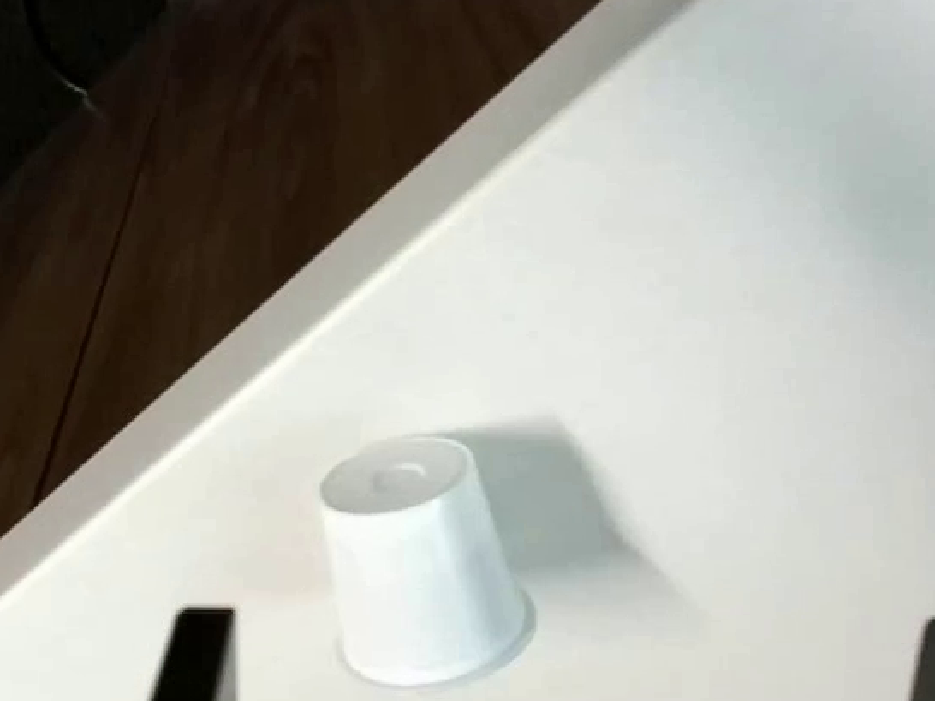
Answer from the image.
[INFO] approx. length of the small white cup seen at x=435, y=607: 2.4 in
